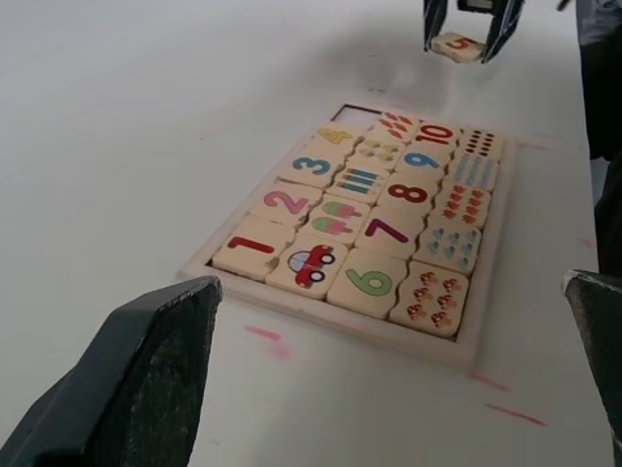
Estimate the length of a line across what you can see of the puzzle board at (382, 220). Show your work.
Actual span ~ 12.7 cm
Opposite edges: (261, 183), (494, 256)
Span in the image = sqrt((494 - 261)**2 + (256 - 183)**2) = 244 px
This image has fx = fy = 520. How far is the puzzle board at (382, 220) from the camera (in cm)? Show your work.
Depth = focal length * actual span / span in the image = 520 * 12.7 / 244 = 27.1 cm
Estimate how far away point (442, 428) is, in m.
0.181
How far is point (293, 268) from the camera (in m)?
0.233
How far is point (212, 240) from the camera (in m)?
0.245
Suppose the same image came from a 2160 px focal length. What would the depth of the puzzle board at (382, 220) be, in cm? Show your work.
Depth = focal length * actual span / span in the image = 2160 * 12.7 / 244 = 112.4 cm
